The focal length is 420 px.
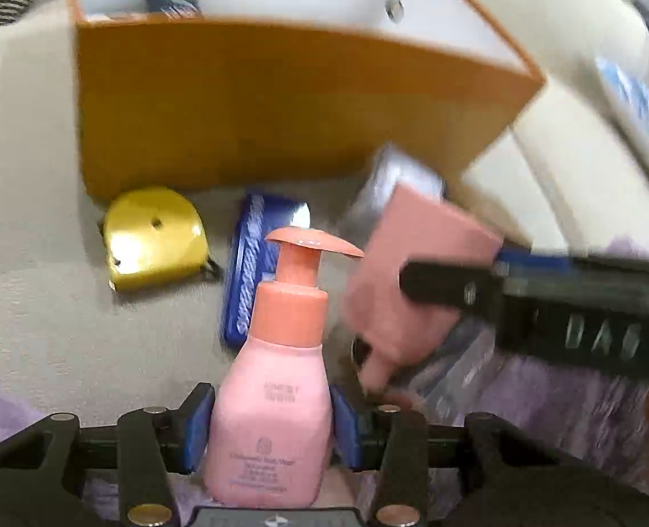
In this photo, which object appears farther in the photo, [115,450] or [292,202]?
[292,202]

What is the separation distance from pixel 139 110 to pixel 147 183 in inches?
2.04

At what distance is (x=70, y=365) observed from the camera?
0.159 meters

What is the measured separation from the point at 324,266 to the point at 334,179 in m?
0.060

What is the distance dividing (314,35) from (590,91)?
87.2cm

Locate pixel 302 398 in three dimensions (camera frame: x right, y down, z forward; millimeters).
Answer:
(-6, 39, 120)

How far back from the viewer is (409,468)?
0.075m

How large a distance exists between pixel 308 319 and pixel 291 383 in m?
0.020

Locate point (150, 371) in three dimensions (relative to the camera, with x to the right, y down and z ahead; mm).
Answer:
(-77, 48, 173)

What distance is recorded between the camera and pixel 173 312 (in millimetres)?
191

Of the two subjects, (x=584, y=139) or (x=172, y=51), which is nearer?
(x=172, y=51)

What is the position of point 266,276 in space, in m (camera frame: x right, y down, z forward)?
(-0.029, 0.006, 0.206)

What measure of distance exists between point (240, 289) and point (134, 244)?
56 millimetres

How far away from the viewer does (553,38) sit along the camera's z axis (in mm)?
613

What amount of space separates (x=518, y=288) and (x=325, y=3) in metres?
0.355

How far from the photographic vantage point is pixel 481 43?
298 mm

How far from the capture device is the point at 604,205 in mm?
452

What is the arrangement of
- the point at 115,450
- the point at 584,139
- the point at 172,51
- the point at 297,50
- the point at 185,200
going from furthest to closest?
the point at 584,139 > the point at 185,200 > the point at 297,50 > the point at 172,51 > the point at 115,450

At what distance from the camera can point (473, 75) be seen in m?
0.210

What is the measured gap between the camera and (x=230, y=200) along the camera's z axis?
0.235m

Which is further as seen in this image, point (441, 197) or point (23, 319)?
point (441, 197)

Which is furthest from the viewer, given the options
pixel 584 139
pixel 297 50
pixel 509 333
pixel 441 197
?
pixel 584 139

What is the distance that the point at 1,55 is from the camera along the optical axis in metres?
0.232
